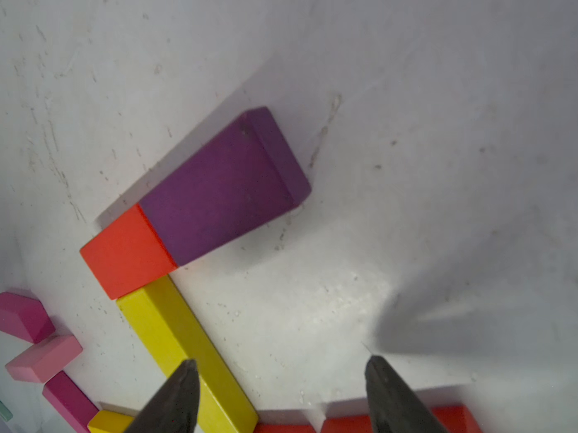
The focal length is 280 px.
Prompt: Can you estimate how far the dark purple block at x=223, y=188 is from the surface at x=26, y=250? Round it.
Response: around 20 cm

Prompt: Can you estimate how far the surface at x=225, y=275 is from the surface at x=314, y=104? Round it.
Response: around 8 cm

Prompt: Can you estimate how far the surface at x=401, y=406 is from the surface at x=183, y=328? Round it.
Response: around 10 cm

